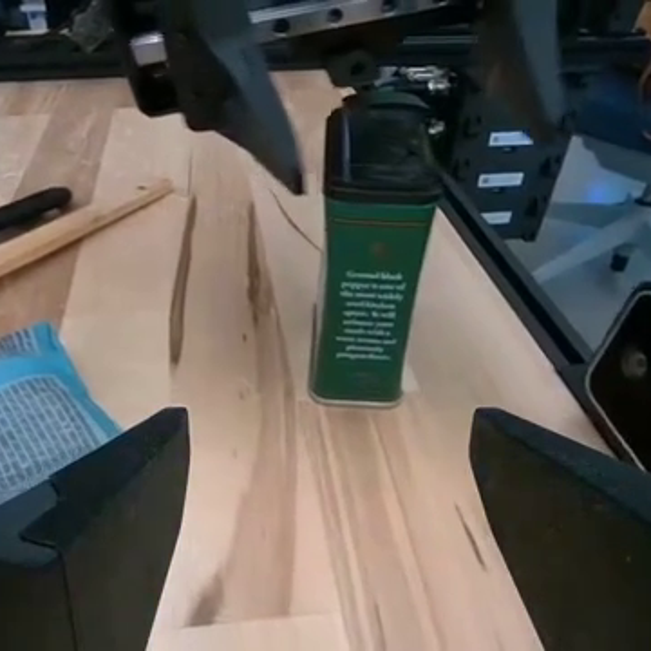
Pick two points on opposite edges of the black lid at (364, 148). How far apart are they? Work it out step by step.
Actual size ≈ 3.1 cm
Endpoints: (328, 148), (429, 148)
Size in pixels = 429 - 328 = 101 px
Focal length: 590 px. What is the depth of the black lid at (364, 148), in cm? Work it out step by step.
Depth = focal length × actual size / size in pixels = 590 × 3.1 / 101 = 18.1 cm
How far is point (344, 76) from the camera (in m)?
0.229
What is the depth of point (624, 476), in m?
0.072
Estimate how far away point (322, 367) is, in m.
0.197
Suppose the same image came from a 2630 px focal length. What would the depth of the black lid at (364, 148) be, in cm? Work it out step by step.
Depth = focal length × actual size / size in pixels = 2630 × 3.1 / 101 = 80.7 cm
